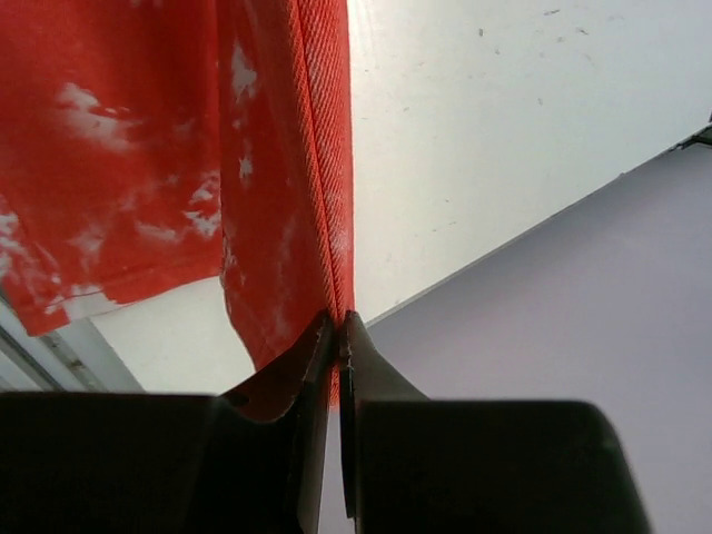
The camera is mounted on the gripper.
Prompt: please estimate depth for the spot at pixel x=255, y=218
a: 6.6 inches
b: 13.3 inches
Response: a

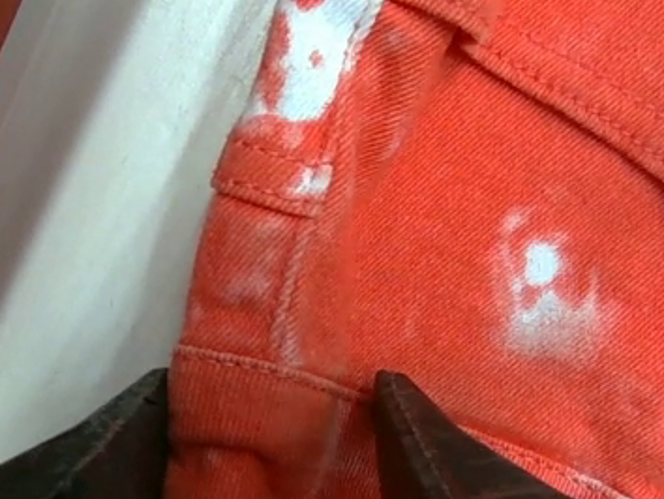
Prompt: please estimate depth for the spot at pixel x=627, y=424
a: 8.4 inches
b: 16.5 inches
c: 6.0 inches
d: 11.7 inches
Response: c

